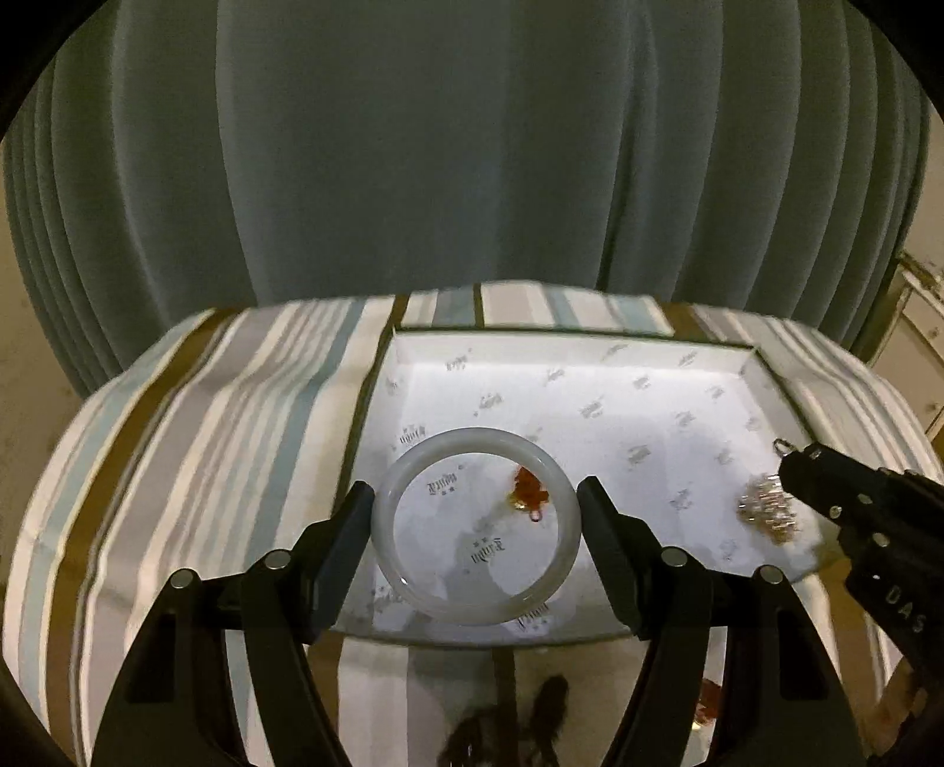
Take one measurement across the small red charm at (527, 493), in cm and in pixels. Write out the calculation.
Real size ≈ 2.1 cm
Opposite edges: (513, 483), (544, 506)
Size in the image = sqrt((544 - 513)^2 + (506 - 483)^2) = 39 px
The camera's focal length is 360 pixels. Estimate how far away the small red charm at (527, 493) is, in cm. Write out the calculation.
Depth = focal length * real size / size in the image = 360 * 2.1 / 39 = 19.4 cm
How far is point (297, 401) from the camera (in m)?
0.25
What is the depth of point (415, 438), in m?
0.23
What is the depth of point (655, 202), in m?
0.51
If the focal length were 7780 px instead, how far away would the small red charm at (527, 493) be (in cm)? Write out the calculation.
Depth = focal length * real size / size in the image = 7780 * 2.1 / 39 = 418.9 cm
